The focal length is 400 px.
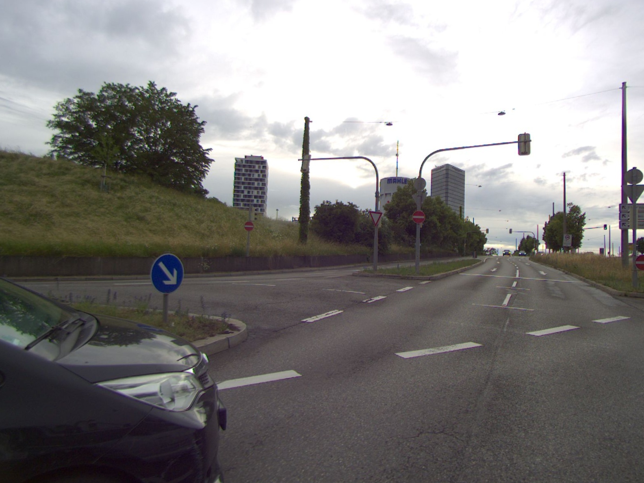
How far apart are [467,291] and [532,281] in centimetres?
626

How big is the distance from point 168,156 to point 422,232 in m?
34.9

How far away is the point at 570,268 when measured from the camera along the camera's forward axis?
26565 mm

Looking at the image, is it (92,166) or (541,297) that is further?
(92,166)

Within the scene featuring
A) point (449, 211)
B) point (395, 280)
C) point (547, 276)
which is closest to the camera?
point (395, 280)

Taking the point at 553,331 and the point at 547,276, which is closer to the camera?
the point at 553,331

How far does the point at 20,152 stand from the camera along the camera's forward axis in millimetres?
31270

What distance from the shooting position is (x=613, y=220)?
963 inches

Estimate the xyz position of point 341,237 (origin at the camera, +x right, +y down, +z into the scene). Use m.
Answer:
(1.83, -0.39, 37.53)

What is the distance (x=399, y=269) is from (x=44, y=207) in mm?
19468

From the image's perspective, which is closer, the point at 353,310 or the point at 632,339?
the point at 632,339

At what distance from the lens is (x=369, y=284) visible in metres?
13.9

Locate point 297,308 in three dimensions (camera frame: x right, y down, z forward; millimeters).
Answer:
(-547, 1459, 9002)

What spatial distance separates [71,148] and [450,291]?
37.2 m

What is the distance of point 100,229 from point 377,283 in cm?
1604

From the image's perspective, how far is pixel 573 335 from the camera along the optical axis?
6.94 meters

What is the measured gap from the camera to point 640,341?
6562 mm

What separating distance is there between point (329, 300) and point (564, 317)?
540 cm

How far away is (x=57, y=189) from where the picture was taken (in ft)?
85.0

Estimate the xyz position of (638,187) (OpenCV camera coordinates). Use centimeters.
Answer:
(1215, -198, 1487)

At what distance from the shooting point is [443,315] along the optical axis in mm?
8530

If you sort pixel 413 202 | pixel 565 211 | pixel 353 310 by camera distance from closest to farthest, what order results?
pixel 353 310 < pixel 413 202 < pixel 565 211

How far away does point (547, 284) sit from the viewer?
16253 millimetres
